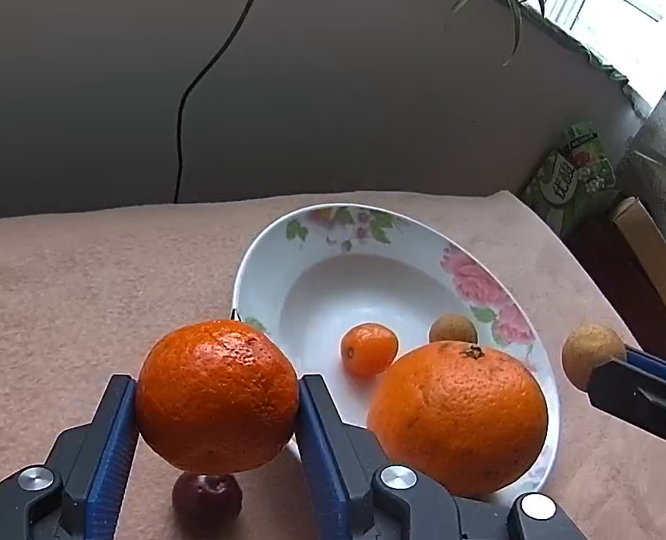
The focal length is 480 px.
I need to know: is pixel 546,168 nearer the camera than the small mandarin @ 369,347 is? No.
I need the actual distance from pixel 407,421 to pixel 362,311, not the on-screen one. Give it in metres. Just the number. 0.099
From where this photo was taken, how far away is pixel 43,51 in metres? Just the number. 0.259
Which is closer: pixel 247,468, the flowered plate @ 266,260? pixel 247,468
Which has more distance from the camera: pixel 257,158 or pixel 407,421? pixel 257,158
Calculate the distance from the flowered plate @ 266,260 to the small mandarin @ 369,347. Give it in metres. Just the number. 0.061
checking depth order, pixel 335,447 or pixel 362,311 nearer the camera? pixel 335,447
Distance from pixel 247,468 to pixel 43,51 in metres? Just the number. 0.306
